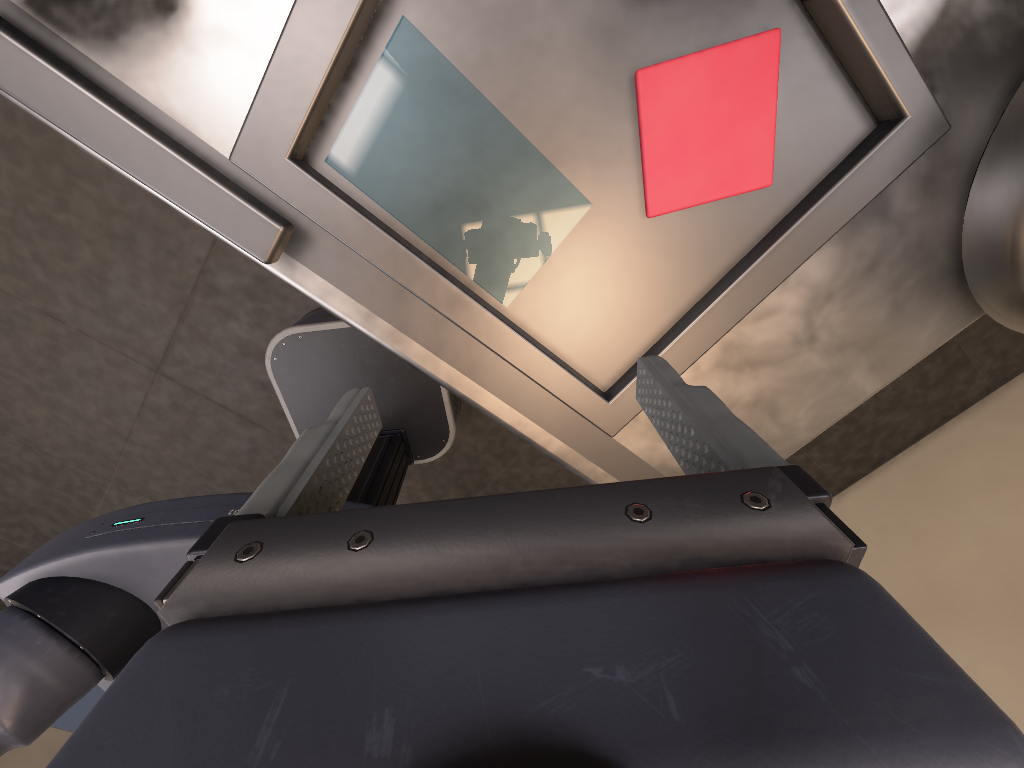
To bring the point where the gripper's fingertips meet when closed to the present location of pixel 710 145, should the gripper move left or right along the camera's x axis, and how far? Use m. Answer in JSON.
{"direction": "right", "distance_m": 0.153}

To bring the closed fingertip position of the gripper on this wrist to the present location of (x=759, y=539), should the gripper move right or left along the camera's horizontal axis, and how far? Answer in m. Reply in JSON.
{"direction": "right", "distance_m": 0.042}

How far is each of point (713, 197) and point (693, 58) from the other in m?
0.094

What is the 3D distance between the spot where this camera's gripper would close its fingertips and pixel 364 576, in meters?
0.107

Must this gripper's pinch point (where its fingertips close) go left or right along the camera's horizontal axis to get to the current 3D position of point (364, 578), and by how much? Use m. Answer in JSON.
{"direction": "left", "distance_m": 0.021}

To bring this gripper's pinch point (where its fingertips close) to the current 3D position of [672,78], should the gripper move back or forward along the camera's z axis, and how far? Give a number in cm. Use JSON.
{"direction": "forward", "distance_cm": 10.7}

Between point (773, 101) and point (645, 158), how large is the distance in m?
0.095

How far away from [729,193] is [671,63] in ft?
0.336

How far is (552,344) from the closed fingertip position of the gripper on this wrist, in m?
0.213

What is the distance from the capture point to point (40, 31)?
0.269 m

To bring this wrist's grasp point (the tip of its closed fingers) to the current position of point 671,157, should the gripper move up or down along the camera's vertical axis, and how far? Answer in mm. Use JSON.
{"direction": "up", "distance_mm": 177}

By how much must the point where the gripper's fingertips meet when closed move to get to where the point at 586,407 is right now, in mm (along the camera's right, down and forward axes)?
(77, 20, 216)

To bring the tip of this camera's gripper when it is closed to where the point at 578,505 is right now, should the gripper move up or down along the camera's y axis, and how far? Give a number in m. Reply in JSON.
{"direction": "down", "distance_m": 0.019}

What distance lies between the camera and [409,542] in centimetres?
6.8

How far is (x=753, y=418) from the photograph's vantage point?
43.3 centimetres

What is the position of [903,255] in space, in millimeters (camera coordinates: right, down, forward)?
(363, -119, 355)

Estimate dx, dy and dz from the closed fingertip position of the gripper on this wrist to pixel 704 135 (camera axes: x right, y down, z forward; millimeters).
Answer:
(147, -190, 124)

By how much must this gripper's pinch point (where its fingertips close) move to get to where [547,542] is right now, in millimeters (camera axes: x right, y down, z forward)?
(9, 23, -99)

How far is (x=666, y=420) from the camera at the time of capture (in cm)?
13.2

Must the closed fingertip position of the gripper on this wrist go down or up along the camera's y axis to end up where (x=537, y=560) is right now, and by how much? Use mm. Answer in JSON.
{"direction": "down", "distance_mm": 25}
